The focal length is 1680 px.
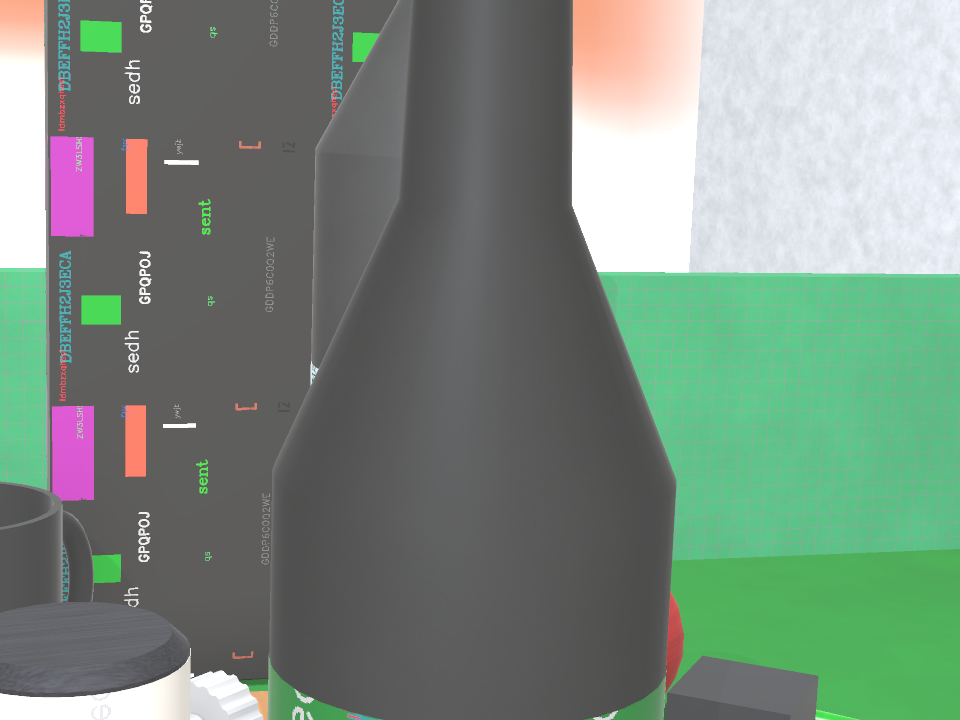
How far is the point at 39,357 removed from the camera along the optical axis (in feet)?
3.198

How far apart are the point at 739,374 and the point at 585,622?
81.6 cm

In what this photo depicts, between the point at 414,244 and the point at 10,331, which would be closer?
the point at 414,244

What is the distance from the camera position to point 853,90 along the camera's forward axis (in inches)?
207.39

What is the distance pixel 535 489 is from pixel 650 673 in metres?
0.047

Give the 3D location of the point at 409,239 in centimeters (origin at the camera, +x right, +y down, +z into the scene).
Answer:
(-1.2, -2.1, 29.7)

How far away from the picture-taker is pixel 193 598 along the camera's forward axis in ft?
2.341

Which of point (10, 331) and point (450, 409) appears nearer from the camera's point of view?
point (450, 409)

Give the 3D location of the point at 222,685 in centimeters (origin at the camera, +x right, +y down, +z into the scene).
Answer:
(-9.4, 11.9, 61.5)

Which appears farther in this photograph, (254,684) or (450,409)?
(254,684)

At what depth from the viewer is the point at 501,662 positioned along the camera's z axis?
284mm

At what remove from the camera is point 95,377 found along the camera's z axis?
687mm

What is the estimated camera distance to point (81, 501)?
0.694 m

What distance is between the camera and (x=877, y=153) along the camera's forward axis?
204.15 inches

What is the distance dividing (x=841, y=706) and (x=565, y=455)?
47.6 cm

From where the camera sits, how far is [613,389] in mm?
297

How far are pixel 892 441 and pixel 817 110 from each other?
4.455 metres

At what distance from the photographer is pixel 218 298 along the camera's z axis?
695 mm

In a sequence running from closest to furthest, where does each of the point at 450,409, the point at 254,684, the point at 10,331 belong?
the point at 450,409 < the point at 254,684 < the point at 10,331

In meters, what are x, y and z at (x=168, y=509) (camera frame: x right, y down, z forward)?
(-0.131, 0.063, 0.704)

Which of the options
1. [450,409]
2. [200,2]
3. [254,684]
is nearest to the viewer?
[450,409]

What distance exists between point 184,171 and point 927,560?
1.639 feet

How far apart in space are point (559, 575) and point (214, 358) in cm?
43.4
